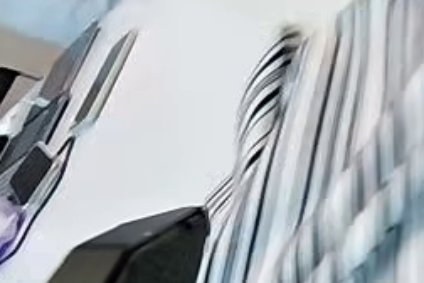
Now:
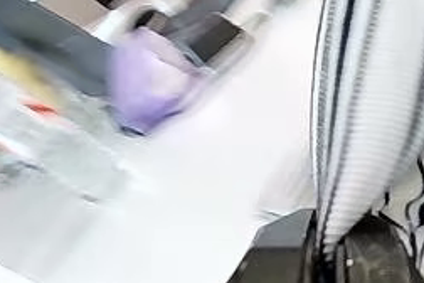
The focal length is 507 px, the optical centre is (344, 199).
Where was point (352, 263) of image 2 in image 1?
moved
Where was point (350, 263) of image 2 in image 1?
moved
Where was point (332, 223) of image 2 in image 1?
moved
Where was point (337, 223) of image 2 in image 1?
moved
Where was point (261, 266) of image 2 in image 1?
on the gripper
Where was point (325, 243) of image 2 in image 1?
moved
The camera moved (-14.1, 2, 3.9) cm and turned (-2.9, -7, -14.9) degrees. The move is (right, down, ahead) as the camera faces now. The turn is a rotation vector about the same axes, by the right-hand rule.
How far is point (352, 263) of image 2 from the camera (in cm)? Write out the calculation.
In image 1: it moved, so can't triangulate
Estimated depth ~ 7.3 cm
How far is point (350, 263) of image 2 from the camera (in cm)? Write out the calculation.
In image 1: it moved, so can't triangulate
Estimated depth ~ 7.3 cm
